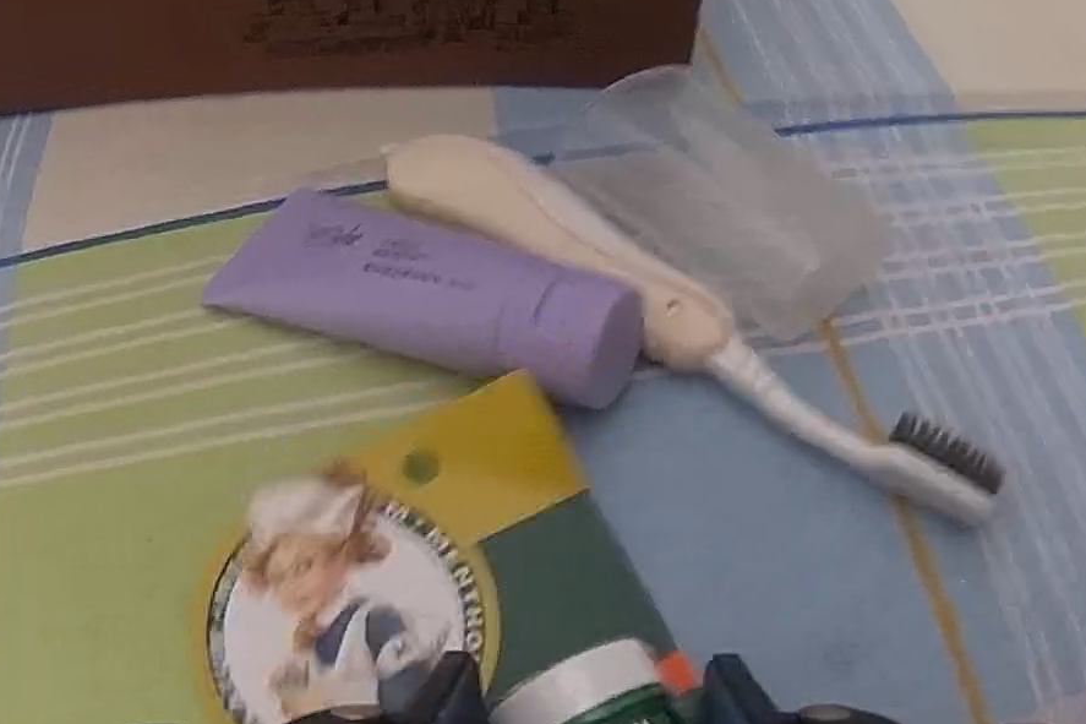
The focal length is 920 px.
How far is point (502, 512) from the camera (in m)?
0.176
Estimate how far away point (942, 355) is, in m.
0.218
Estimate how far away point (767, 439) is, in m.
0.205
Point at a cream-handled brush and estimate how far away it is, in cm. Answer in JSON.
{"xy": [700, 332], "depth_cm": 20.5}
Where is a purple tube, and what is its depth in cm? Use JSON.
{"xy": [432, 289], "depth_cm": 19.6}
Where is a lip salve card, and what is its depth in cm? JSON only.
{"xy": [419, 554], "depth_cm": 17.2}
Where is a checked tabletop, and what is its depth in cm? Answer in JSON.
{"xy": [1042, 259], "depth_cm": 23.5}
